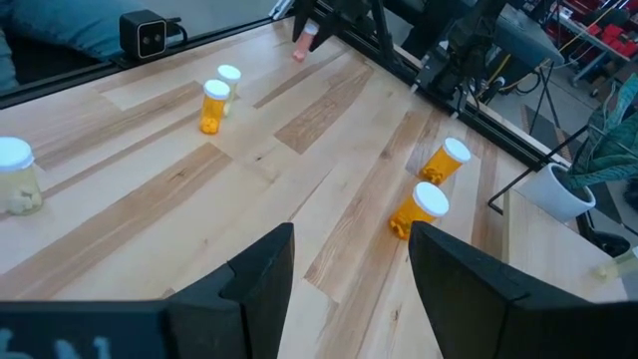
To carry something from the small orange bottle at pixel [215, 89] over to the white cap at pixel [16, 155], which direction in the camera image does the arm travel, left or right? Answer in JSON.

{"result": "left"}

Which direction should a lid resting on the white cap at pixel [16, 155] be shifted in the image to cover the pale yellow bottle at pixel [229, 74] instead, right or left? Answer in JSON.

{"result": "right"}

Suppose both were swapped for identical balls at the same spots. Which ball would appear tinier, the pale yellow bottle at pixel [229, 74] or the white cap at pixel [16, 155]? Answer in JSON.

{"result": "the pale yellow bottle"}

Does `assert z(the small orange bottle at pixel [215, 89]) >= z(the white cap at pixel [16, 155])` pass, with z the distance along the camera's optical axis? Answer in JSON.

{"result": "yes"}

